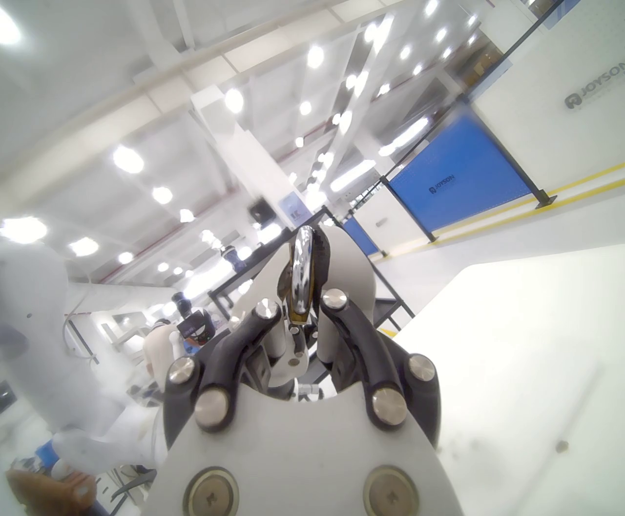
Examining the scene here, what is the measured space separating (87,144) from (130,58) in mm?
1128

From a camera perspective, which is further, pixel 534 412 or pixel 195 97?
pixel 195 97

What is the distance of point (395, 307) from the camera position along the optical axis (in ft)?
4.459

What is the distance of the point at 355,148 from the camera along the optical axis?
241.17 inches

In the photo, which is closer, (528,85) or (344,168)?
(528,85)

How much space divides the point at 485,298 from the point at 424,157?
256.3cm

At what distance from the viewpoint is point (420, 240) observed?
3.601m

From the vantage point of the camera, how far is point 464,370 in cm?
37.2

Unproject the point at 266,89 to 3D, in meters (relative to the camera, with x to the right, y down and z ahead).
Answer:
(-0.686, -2.580, 3.764)

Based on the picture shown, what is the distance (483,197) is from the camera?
7.771ft

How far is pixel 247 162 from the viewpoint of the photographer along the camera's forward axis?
336.0 centimetres

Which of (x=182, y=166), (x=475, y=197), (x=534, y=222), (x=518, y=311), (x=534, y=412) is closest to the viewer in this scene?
(x=534, y=412)

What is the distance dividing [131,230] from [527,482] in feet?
19.221

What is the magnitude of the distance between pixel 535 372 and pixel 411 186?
311.9 centimetres

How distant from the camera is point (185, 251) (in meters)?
6.116

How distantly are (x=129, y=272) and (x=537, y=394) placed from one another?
270.95 inches

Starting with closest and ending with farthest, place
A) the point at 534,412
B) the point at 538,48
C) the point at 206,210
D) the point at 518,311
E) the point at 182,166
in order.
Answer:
the point at 534,412, the point at 518,311, the point at 538,48, the point at 182,166, the point at 206,210

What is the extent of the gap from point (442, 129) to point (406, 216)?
1472mm

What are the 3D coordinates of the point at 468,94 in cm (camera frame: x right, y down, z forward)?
(131.9, -127.1, 185.1)

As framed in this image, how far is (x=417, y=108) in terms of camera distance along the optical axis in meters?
5.951

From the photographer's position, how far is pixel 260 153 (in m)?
3.381

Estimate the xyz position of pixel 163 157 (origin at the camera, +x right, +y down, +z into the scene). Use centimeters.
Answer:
(-236.1, -146.1, 373.2)
